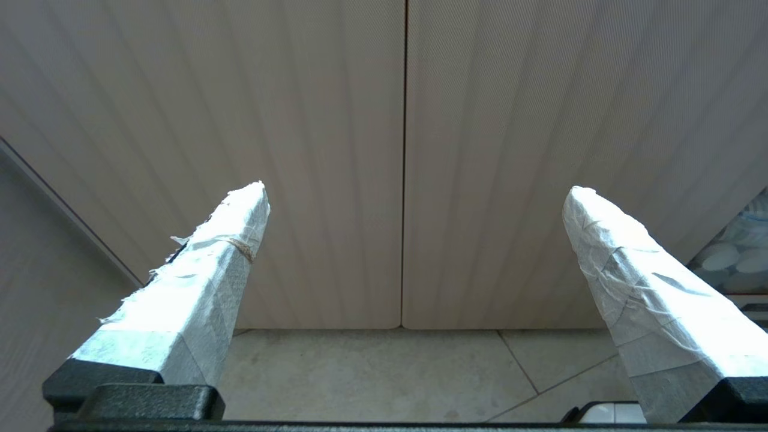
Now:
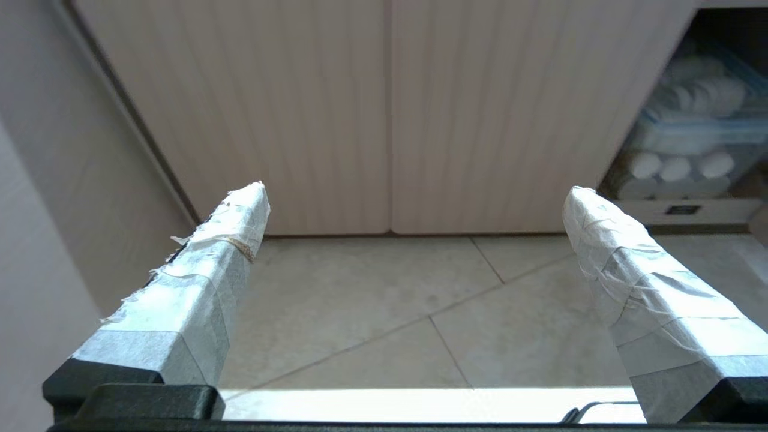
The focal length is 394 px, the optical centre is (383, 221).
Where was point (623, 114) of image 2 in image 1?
[712, 221]
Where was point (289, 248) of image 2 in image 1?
[280, 340]
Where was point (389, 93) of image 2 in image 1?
[405, 199]
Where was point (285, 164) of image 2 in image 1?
[271, 266]
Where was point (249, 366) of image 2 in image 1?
out of view
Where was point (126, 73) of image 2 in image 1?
[55, 174]
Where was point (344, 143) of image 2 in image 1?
[345, 248]
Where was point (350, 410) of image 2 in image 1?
out of view
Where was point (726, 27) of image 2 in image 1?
out of view
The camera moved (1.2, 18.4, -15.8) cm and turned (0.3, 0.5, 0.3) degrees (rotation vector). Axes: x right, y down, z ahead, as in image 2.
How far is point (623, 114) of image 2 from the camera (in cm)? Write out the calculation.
In image 1: (712, 221)
Lens distortion: small
Corrected for the turn = (712, 221) rotated by (-0.3, -0.5, -0.3) degrees = (706, 221)
Shift in y = 221 - 114 = 107 px
Pixels from centre = 221 - 221 = 0 px
Depth = (focal length * move down - pixels from centre * move ahead) / shift = (394 * 18.4 - 0 * (-15.8)) / 107 = (7249.6 - 0) / 107 = 7249.6 / 107 = 67.8 cm
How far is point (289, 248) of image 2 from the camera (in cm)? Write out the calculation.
In image 1: (280, 340)
Lens distortion: small
Corrected for the turn = (280, 340) rotated by (-0.3, -0.5, -0.3) degrees = (277, 343)
Shift in y = 343 - 248 = 95 px
Pixels from centre = 343 - 221 = 122 px
Depth = (focal length * move down - pixels from centre * move ahead) / shift = (394 * 18.4 - 122 * (-15.8)) / 95 = (7249.6 - (-1927.6)) / 95 = 9177.2 / 95 = 96.6 cm
